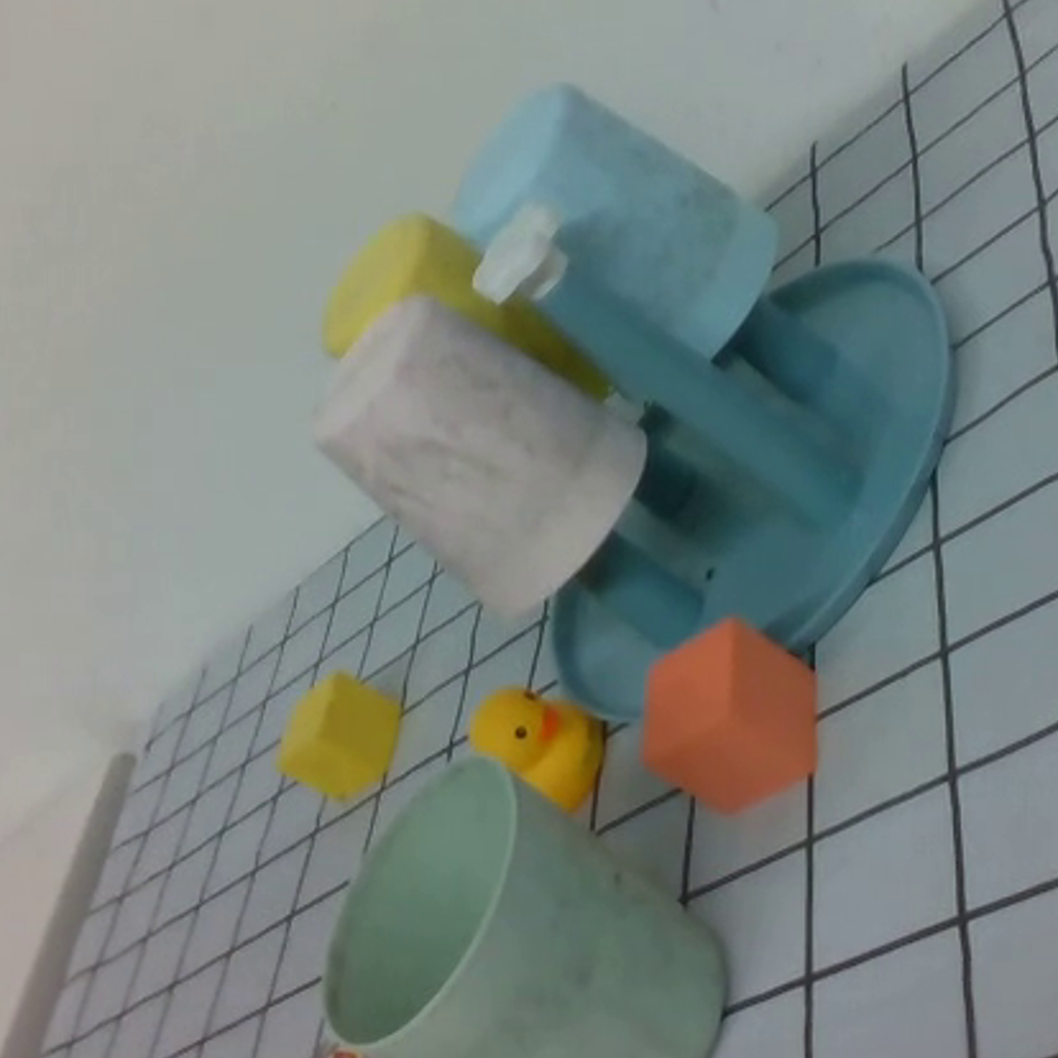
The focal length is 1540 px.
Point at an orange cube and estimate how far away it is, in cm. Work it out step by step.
Position in the image: (729, 696)
Endpoints: (730, 619), (730, 811)
Size in pixels = 811 - 619 = 192 px
Real size ≈ 5.5 cm
Distance = focal length · real size / size in pixels = 1540 · 5.5 / 192 = 44.1 cm
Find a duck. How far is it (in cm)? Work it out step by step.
Position in the image: (548, 739)
Endpoints: (486, 701), (596, 775)
Size in pixels = √((596 - 486)² + (775 - 701)²) = 133 px
Real size ≈ 4.3 cm
Distance = focal length · real size / size in pixels = 1540 · 4.3 / 133 = 49.8 cm
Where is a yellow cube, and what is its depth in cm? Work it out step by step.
Position in the image: (336, 752)
Endpoints: (315, 788), (367, 685)
Size in pixels = √((367 - 315)² + (788 - 685)²) = 115 px
Real size ≈ 4.6 cm
Distance = focal length · real size / size in pixels = 1540 · 4.6 / 115 = 61.6 cm
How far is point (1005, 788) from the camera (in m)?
0.367
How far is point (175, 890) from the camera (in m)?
0.729
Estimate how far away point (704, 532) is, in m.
0.520
